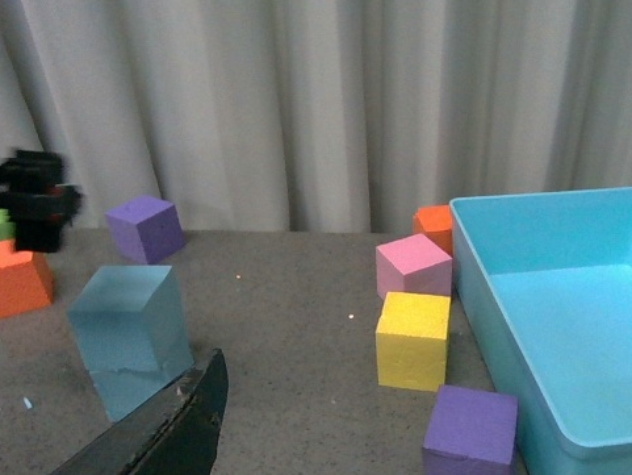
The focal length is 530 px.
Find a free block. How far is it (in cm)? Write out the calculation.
Pixel: (9, 279)
Opposite edges: (0, 241), (19, 312)
Apparent size = sqrt((19 - 0)^2 + (312 - 241)^2) = 73 px
Actual size ≈ 8.3 cm
Depth = focal length * actual size / apparent size = 530 * 8.3 / 73 = 60.3 cm
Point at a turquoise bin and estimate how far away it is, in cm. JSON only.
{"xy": [581, 284], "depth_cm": 60.4}
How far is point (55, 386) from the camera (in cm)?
47.6
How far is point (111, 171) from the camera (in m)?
0.677
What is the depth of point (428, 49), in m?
0.611
